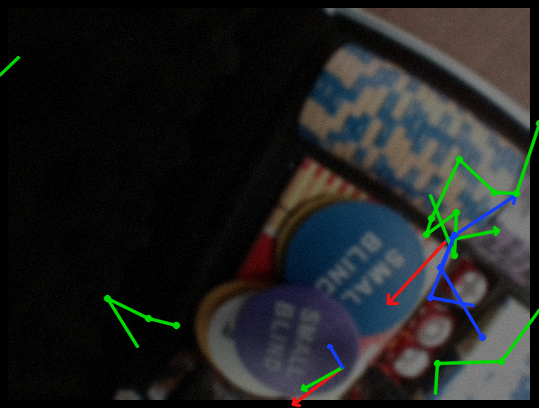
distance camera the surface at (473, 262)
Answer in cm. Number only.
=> 10
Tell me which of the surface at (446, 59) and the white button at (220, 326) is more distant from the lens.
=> white button at (220, 326)
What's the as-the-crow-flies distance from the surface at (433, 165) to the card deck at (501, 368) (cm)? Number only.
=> 9
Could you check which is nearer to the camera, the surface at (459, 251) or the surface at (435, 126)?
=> surface at (435, 126)
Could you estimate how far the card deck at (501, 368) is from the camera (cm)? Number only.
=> 9
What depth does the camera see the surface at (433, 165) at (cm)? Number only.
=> 8
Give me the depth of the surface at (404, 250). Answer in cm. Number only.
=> 10
